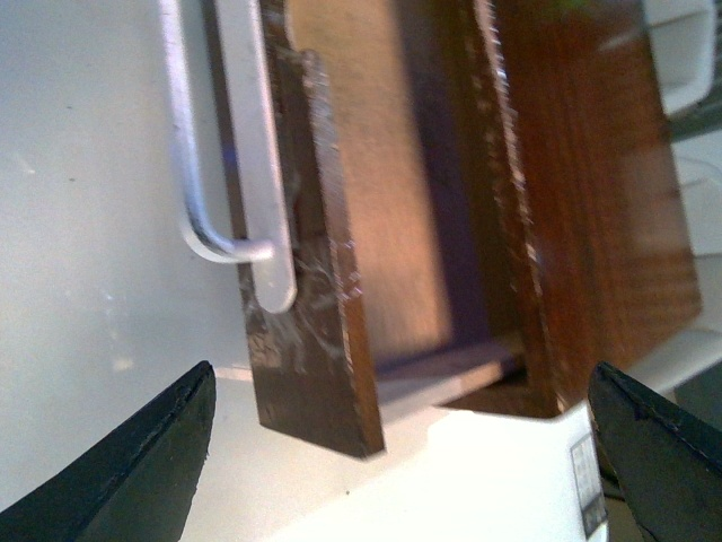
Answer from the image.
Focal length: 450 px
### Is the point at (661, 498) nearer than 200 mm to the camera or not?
Yes

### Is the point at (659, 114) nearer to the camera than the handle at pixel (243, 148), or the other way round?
handle at pixel (243, 148)

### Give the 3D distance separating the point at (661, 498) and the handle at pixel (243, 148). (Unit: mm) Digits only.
165

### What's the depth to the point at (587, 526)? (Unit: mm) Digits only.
631

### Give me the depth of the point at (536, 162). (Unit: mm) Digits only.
205

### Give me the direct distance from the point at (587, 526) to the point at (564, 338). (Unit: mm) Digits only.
587

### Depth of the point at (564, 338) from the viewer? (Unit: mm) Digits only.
201

